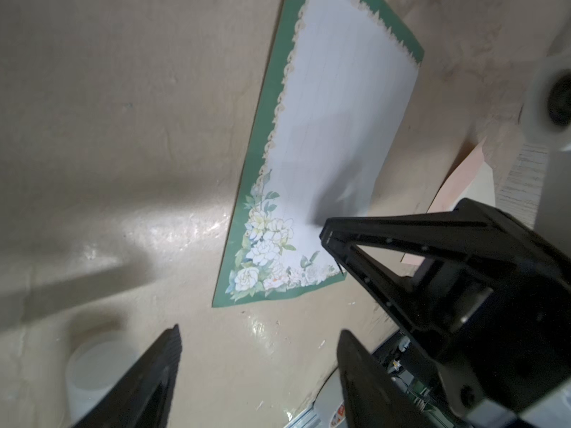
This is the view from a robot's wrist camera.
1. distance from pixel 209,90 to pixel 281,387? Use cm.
25 cm
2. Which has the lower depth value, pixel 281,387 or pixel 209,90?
pixel 209,90
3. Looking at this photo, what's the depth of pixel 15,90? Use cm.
6 cm
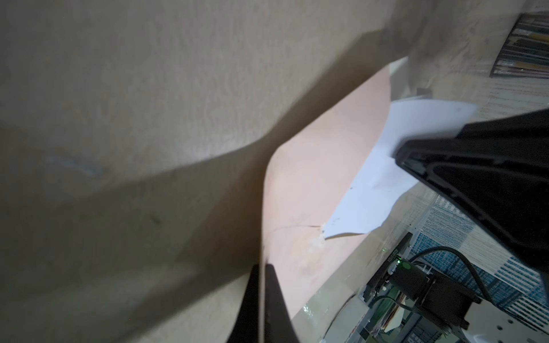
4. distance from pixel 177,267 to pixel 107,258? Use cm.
2 cm
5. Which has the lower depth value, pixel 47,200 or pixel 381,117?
pixel 47,200
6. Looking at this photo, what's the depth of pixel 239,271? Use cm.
9 cm
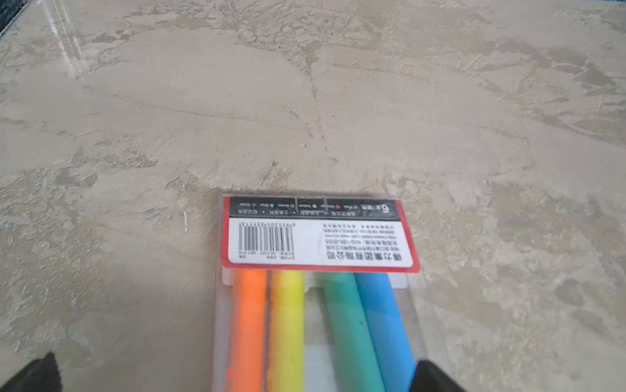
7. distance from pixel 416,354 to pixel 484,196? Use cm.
10 cm
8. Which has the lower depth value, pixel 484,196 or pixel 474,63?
pixel 484,196
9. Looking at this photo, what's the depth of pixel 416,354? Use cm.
18 cm
